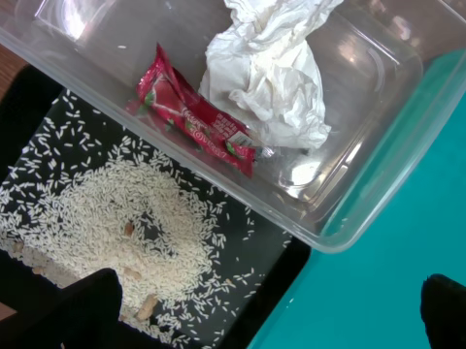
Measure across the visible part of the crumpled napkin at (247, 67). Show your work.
True size ≈ 9.2 cm
Opposite edges: (207, 64), (319, 74)
Size in pixels = √((319 − 207)² + (74 − 64)²) = 112 px
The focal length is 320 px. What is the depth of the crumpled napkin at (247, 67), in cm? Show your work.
Distance = focal length × true size ÷ size in pixels = 320 × 9.2 ÷ 112 = 26.3 cm
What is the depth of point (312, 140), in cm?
25.6
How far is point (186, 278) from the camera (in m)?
0.297
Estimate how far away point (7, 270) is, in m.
0.286
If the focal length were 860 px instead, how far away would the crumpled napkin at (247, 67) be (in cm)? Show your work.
Distance = focal length × true size ÷ size in pixels = 860 × 9.2 ÷ 112 = 70.6 cm
